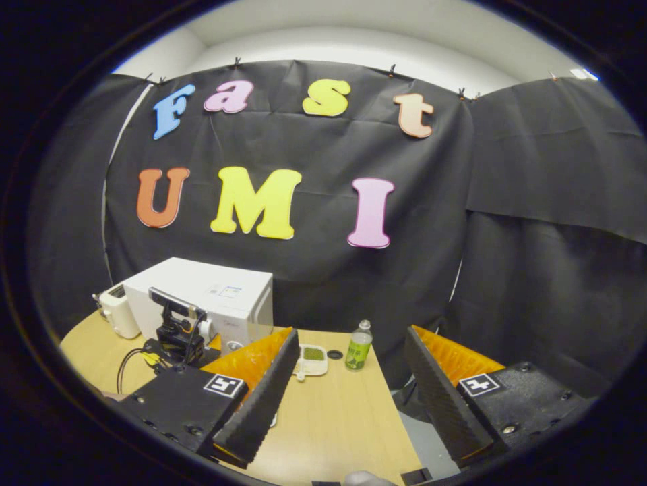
the surface at (418, 278) depth:
86.0cm
closer to viewer the surface at (472, 270) vs the microwave oven at (207, 297):
the microwave oven at (207, 297)
closer one (the surface at (234, 313), the surface at (313, 98)):
the surface at (234, 313)
the surface at (352, 182) distance from lens:
81.2cm
depth to the surface at (315, 379):
50.9cm
